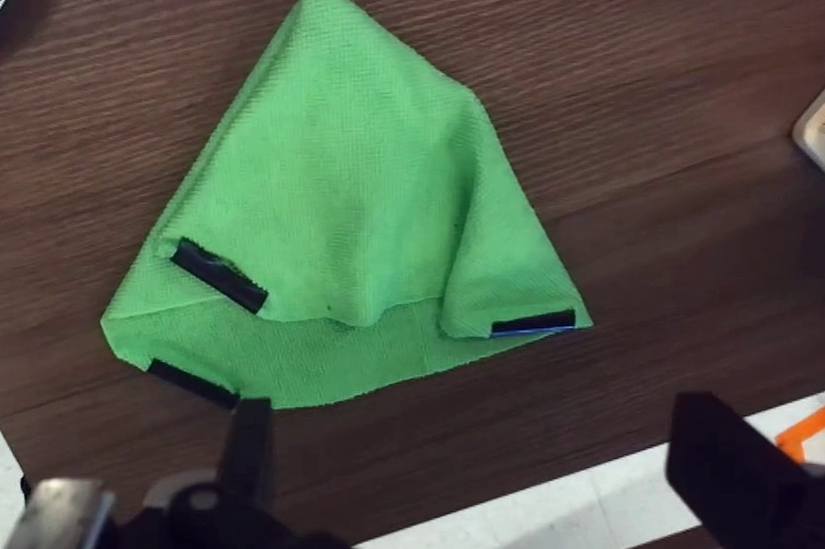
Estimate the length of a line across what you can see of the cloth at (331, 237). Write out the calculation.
Physical span ≈ 17.5 cm
Endpoints: (200, 155), (507, 348)
Span in the image = √((507 − 200)² + (348 − 155)²) = 363 px
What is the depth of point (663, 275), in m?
0.382
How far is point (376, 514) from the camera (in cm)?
40.9
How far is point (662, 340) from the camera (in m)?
0.395
